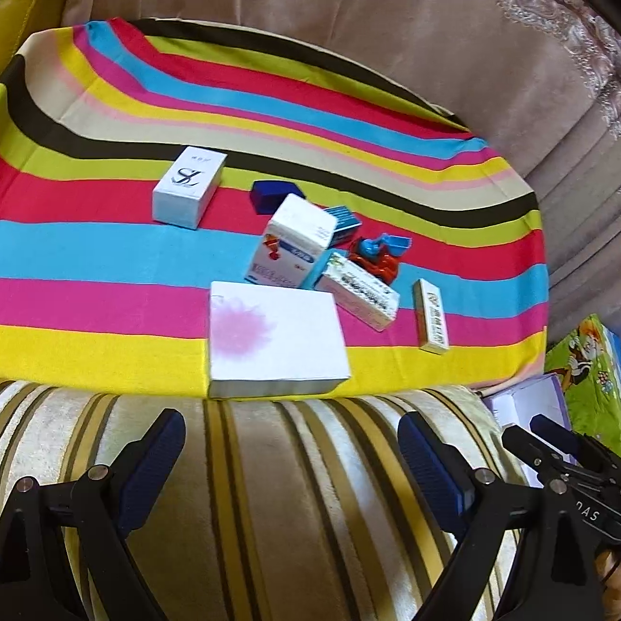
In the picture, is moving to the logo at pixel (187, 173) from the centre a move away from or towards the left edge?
towards
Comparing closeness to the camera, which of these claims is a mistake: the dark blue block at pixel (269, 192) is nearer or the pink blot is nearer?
the dark blue block is nearer
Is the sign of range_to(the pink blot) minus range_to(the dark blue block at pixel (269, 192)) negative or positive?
negative
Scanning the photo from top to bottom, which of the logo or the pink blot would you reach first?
the logo
